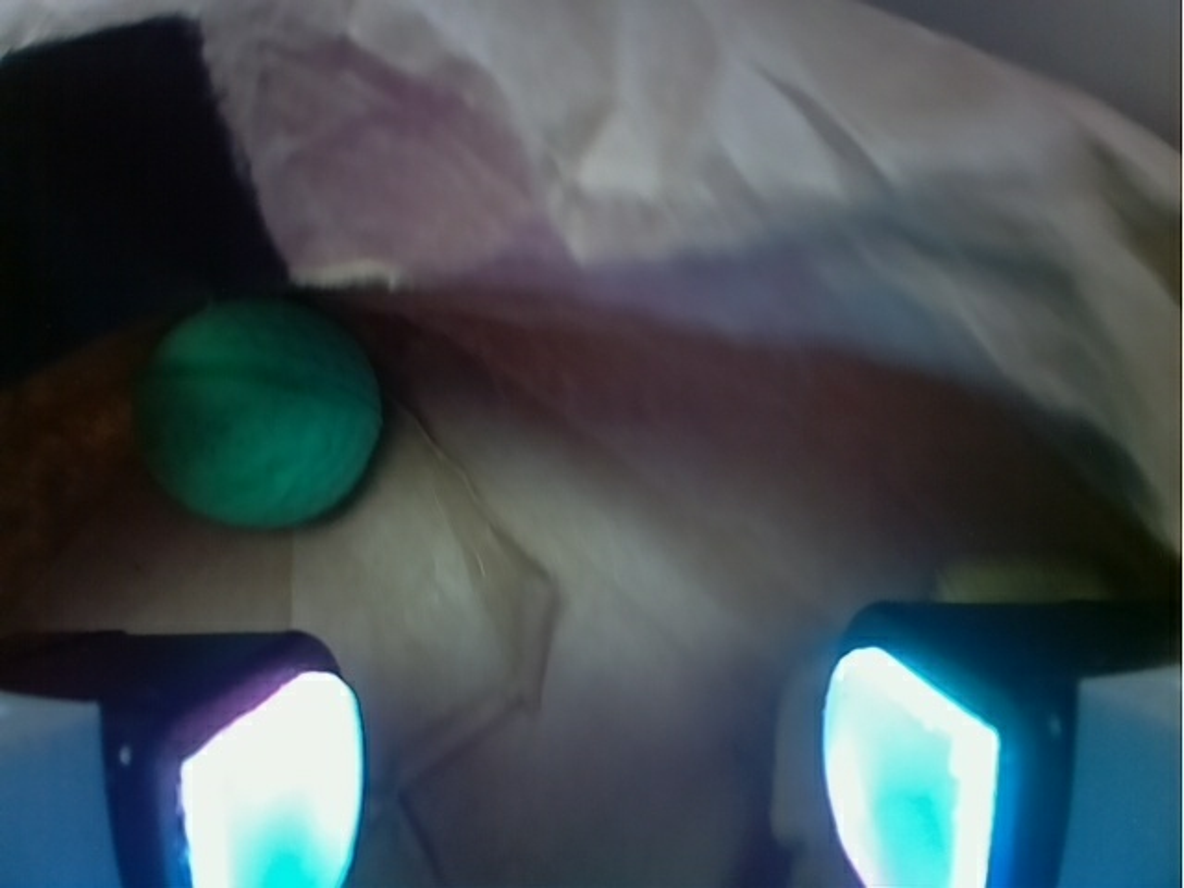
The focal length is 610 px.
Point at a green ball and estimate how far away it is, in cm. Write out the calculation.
Position in the image: (256, 396)
Edge pixels: (135, 414), (380, 414)
Size in pixels = 380 - 135 = 245 px
Actual size ≈ 4.0 cm
Distance = focal length · actual size / size in pixels = 610 · 4.0 / 245 = 10.0 cm
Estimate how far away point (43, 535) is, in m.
0.123
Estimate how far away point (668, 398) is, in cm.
12.1
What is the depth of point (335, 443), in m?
0.103
